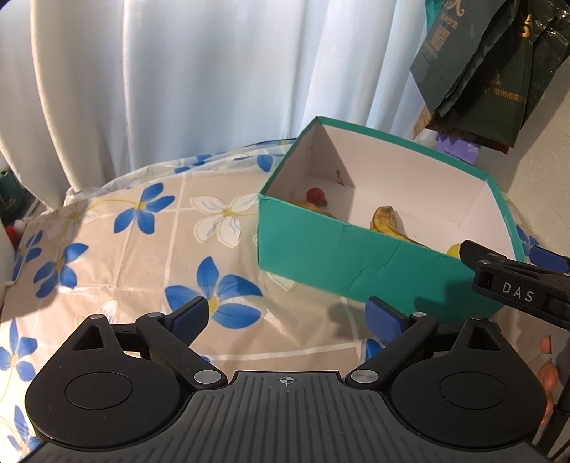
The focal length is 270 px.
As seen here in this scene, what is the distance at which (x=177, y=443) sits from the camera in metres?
0.037

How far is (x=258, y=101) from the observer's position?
45.8 centimetres

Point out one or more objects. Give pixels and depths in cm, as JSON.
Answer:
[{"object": "flowered tablecloth", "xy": [142, 249], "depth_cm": 31.0}]

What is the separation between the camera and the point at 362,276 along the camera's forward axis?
0.821 ft

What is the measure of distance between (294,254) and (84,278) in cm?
27.1

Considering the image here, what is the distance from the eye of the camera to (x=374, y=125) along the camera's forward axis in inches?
22.51

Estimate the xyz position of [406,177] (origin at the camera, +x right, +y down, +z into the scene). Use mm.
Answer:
(187, -88, 375)

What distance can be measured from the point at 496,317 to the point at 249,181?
42.5 centimetres

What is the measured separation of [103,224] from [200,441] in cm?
39.4

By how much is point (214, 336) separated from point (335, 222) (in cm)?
16.1

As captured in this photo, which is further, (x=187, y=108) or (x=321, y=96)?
(x=321, y=96)

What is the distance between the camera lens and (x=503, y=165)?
455 millimetres

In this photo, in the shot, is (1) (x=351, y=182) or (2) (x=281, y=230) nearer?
(2) (x=281, y=230)

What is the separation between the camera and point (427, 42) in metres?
0.340

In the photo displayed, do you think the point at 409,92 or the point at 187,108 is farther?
the point at 409,92

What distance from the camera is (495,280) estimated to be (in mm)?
128

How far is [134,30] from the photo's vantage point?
0.822 ft

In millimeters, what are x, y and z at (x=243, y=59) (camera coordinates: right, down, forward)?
(-72, -303, 385)
